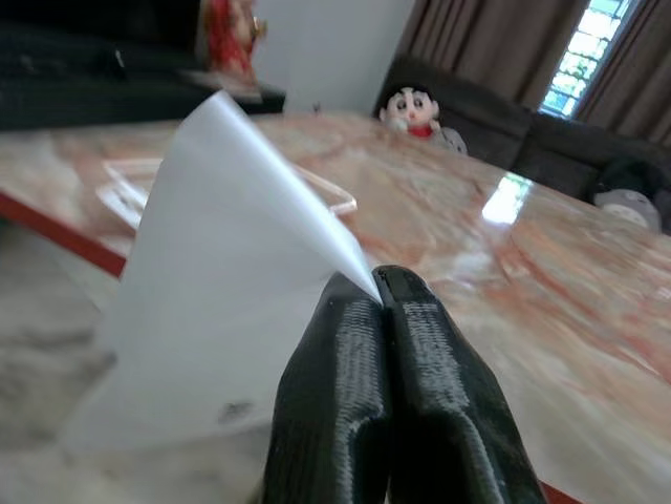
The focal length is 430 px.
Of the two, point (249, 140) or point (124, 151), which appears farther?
point (124, 151)

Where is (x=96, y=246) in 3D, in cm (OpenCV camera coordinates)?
(-13.7, -0.1, 24.3)

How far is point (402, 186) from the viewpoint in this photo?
0.533 metres

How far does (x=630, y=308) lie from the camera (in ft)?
1.334

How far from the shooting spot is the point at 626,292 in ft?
1.457

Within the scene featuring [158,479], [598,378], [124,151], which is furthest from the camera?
[158,479]

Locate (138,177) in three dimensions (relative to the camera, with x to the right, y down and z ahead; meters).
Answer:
(-0.151, -0.053, 0.323)

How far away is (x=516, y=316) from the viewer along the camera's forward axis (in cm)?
31.6

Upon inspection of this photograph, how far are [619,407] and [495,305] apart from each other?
10.1 centimetres

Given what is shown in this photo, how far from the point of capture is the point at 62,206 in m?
0.264

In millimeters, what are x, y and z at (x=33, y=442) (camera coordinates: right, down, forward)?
(-579, 373, 807)

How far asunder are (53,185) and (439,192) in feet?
1.415

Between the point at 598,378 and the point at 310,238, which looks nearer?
the point at 310,238

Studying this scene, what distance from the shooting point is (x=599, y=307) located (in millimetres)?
384

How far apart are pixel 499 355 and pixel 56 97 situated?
1.039 metres

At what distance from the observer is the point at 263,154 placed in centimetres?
9.6

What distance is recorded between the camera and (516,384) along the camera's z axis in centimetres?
24.1

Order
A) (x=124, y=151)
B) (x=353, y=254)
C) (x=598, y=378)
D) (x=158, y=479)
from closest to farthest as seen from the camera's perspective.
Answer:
(x=353, y=254), (x=598, y=378), (x=124, y=151), (x=158, y=479)

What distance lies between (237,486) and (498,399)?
925 millimetres

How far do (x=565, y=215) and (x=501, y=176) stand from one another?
16.6 cm

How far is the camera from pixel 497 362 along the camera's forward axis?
0.255m

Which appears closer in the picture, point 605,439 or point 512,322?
point 605,439

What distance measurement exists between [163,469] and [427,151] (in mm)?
806
